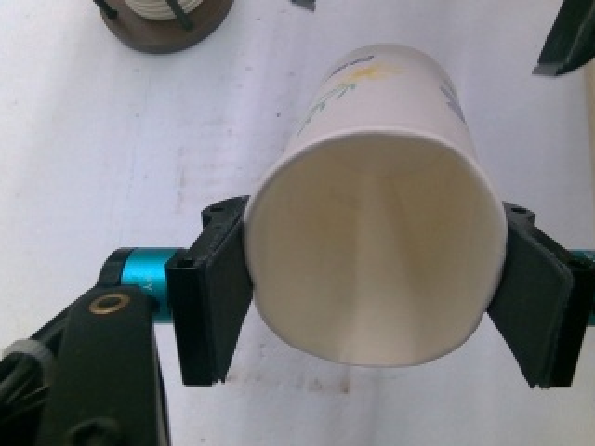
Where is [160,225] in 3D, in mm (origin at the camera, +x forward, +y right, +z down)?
(279, -91, 2)

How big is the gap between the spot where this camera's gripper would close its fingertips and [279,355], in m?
0.151

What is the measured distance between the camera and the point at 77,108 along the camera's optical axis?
31.6 centimetres

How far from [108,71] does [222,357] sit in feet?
0.999

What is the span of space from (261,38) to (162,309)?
0.266 m

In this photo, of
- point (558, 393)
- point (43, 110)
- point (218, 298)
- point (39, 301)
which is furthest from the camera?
point (43, 110)

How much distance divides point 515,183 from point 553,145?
34 millimetres

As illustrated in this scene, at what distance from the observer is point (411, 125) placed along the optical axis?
7.5 centimetres

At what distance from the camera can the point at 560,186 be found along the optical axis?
0.230 meters

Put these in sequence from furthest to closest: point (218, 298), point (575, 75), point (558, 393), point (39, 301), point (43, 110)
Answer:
point (43, 110) > point (39, 301) > point (575, 75) > point (558, 393) > point (218, 298)

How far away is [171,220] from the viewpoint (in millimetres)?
278

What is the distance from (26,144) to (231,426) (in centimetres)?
25.5

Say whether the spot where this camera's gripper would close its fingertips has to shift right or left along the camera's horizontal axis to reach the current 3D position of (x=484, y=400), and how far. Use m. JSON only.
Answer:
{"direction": "right", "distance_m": 0.085}

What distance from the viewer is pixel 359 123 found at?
7.5cm

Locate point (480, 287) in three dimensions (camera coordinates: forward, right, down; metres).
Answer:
(0.086, 0.040, 0.014)

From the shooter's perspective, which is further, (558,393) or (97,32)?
(97,32)

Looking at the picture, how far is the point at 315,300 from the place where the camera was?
10.3 cm

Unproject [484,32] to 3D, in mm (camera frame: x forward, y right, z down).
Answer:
(263, 127, -129)

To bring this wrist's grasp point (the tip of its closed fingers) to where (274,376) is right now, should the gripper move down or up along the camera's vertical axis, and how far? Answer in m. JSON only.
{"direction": "down", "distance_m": 0.083}

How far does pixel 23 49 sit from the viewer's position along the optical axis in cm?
34.0

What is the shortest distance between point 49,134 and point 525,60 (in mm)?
343

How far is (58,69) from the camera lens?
328 mm

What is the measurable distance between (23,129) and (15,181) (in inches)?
1.65

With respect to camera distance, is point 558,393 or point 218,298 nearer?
point 218,298

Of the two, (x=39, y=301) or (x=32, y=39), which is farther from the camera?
(x=32, y=39)

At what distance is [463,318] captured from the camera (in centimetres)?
9.0

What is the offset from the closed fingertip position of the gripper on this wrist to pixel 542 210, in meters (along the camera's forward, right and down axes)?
(0.117, 0.127, -0.015)
